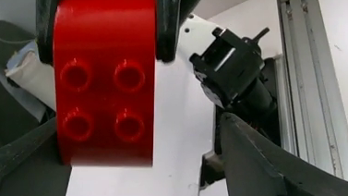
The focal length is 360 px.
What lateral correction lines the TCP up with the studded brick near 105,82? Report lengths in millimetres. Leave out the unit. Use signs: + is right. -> -11
